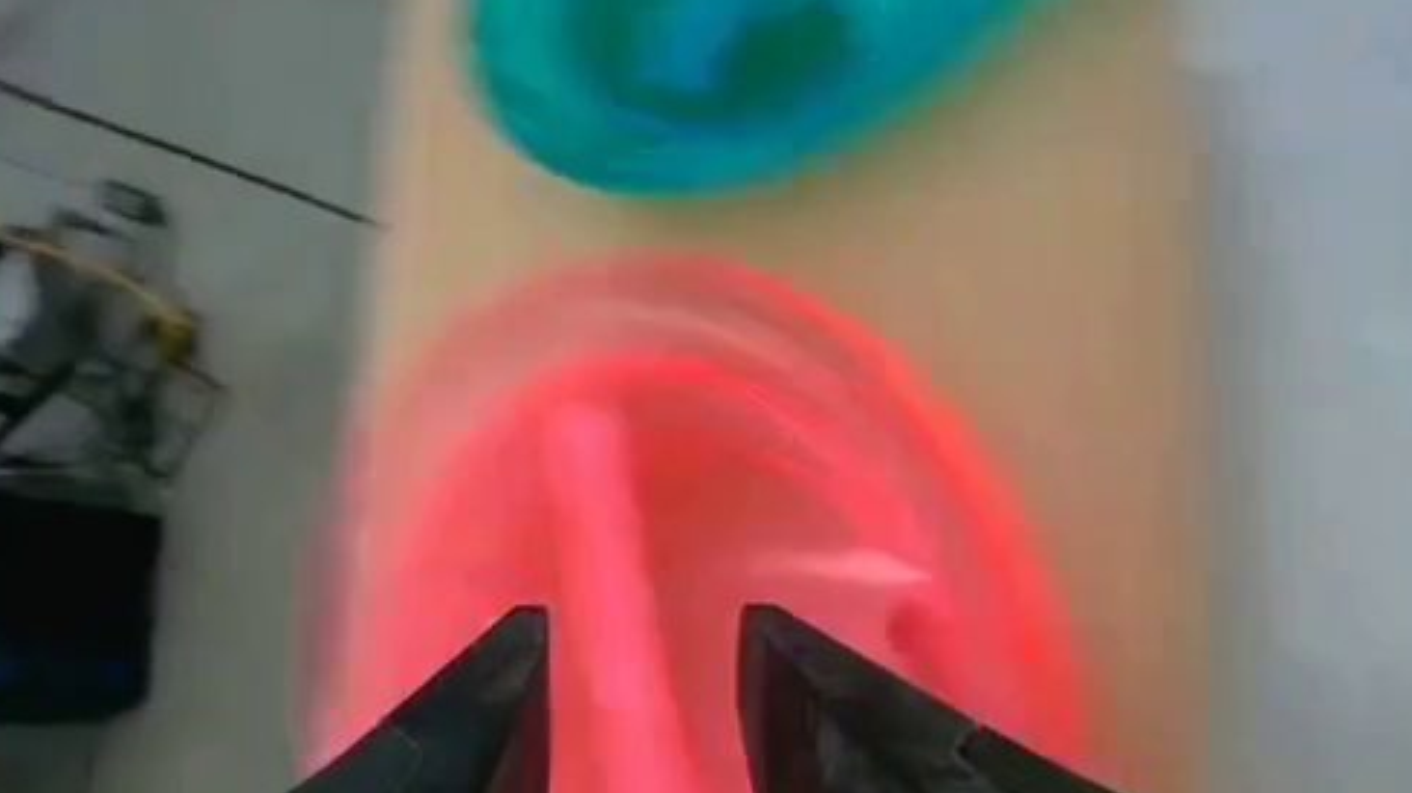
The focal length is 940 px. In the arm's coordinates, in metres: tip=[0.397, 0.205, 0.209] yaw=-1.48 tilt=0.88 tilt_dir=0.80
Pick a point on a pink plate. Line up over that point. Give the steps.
Pink plate: pixel (852, 519)
Where the gripper would land: (854, 690)
Error right in the picture ≈ 0.004 m
Error up in the picture ≈ 0.028 m
Picture right, in the arm's axes = (cos(yaw), sin(yaw)) = (cos(-1.48), sin(-1.48)) = (0.091, -0.996)
Picture up, in the arm's axes = (-sin(yaw), cos(yaw)) = (0.996, 0.091)
Move = error right * picture right + error up * picture up = 0.004 * (0.091, -0.996) + 0.028 * (0.996, 0.091) = (0.028, -0.001) m
New position = tip + move = (0.397, 0.205) + (0.028, -0.001) = (0.425, 0.204) m
Distance to move = sqrt(0.028^2 + (-0.001)^2) = 0.028 m
Already lined up (within 0.02 m)? 0.028 >= 0.02, so no
